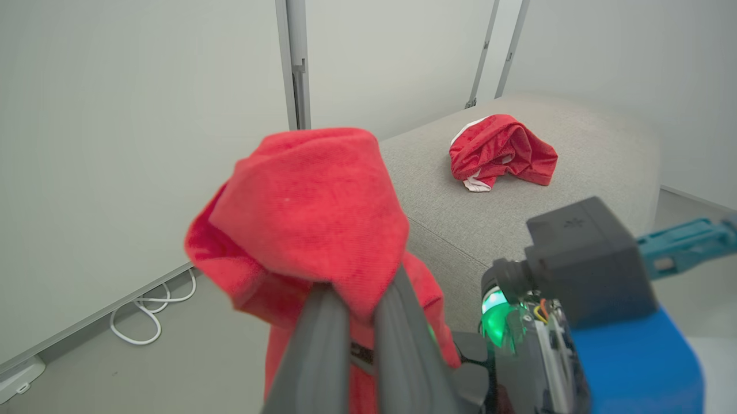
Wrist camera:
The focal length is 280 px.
If you measured from the camera, would the surface at column 184, row 17 or the surface at column 663, row 99 be closer? Answer: surface at column 184, row 17
If you measured from the camera, would the surface at column 422, row 89 or the surface at column 294, row 55 be closer? Answer: surface at column 294, row 55
If you measured from the camera, would the surface at column 112, row 217 or the surface at column 641, row 371 be closer? Answer: surface at column 641, row 371
What distance is the surface at column 192, row 15 from the camera at, in centimetres? Leave out the unit. Answer: 49.2
